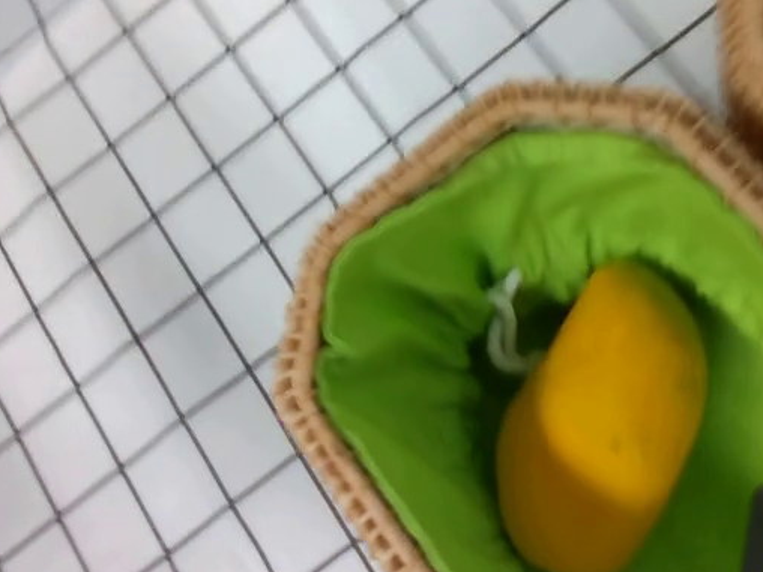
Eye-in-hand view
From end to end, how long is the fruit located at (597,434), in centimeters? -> 10.7
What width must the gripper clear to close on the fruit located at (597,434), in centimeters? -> 6.1
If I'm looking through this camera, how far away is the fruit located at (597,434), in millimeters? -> 303
